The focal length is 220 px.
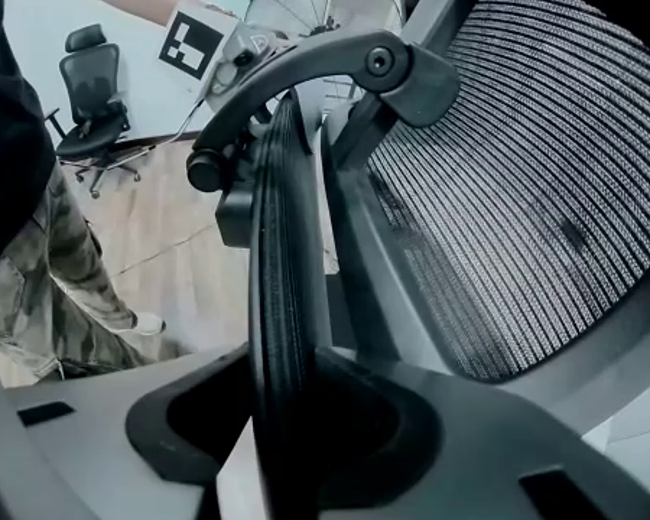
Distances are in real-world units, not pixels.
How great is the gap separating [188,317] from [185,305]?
66mm

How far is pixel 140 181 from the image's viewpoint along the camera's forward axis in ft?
4.20

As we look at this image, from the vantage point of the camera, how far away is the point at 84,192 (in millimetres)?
1058

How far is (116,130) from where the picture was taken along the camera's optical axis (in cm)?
93.1

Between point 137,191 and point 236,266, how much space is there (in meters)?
1.06

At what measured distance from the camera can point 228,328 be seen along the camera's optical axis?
39.23 inches

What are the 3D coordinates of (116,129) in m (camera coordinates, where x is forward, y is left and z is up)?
(0.935, 1.447, 0.912)

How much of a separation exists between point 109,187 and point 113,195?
146 mm

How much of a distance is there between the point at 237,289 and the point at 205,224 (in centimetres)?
51.3

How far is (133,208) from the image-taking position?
1.15 meters

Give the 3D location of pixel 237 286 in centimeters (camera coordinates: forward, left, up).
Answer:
(111.5, 46.6, -15.2)

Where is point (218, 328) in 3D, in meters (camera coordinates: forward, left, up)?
(0.980, 0.511, -0.352)

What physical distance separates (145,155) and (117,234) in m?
0.96

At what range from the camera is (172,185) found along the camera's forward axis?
1.34 meters

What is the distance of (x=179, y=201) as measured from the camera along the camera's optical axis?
1290mm

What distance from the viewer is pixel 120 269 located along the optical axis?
93.3 cm

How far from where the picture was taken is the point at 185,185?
137.8 cm
